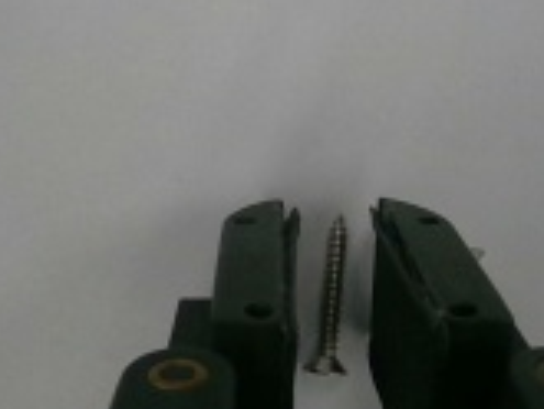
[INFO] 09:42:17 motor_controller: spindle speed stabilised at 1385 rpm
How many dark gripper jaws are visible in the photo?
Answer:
Two jaws
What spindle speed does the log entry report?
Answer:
1385 rpm
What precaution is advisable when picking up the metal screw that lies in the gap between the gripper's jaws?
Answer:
It should be held by its head or shaft so that the sharp tip does not prick the skin.
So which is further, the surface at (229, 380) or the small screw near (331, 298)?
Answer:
The small screw near (331, 298)
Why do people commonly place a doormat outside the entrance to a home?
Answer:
A doormat allows people to wipe dirt and moisture from their shoes before entering.
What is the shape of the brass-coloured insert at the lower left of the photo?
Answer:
A round ring
